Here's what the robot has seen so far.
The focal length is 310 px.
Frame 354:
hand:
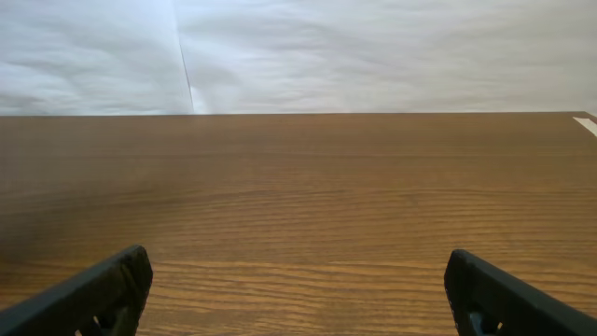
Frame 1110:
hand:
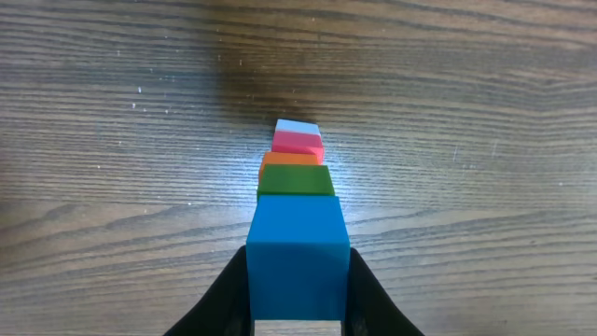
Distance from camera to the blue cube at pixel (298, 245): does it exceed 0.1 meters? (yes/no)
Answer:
no
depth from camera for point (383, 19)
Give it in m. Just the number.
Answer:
0.177
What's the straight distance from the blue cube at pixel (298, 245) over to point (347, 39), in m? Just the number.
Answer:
0.145
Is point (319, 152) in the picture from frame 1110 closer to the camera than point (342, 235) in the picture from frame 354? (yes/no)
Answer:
yes
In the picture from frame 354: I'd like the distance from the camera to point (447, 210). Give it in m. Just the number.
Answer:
0.378
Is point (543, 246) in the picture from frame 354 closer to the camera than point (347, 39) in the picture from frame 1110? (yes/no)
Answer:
no
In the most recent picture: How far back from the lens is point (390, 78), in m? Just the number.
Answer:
0.188
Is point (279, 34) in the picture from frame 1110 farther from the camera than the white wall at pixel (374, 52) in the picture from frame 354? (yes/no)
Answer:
no
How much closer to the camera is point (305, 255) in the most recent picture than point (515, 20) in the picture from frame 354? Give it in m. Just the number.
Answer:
0.454
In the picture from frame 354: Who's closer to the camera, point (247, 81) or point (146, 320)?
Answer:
point (146, 320)
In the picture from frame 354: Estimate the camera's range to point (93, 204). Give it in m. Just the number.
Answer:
0.403
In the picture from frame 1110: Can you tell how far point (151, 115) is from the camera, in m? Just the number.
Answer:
0.195
